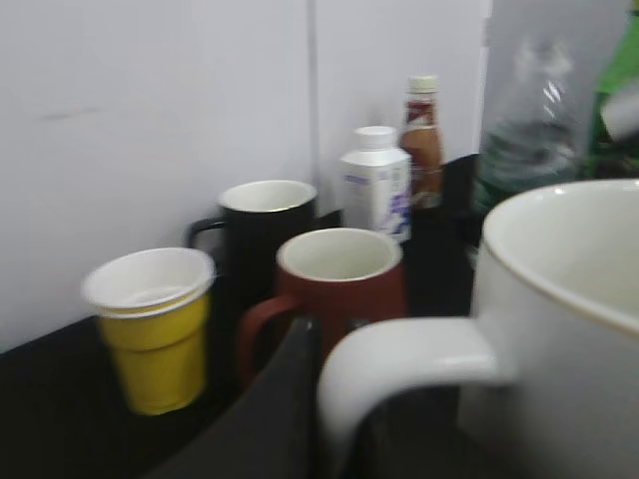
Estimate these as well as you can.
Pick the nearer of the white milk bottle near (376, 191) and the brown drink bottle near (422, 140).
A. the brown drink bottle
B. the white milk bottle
B.
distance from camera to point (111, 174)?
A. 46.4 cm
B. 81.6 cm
A.
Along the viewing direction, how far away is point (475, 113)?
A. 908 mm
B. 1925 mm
A.
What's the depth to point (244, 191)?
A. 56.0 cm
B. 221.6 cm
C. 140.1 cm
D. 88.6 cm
A.
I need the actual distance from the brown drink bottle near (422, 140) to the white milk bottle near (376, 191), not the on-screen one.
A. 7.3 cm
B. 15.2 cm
B.
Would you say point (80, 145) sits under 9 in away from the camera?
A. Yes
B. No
B.
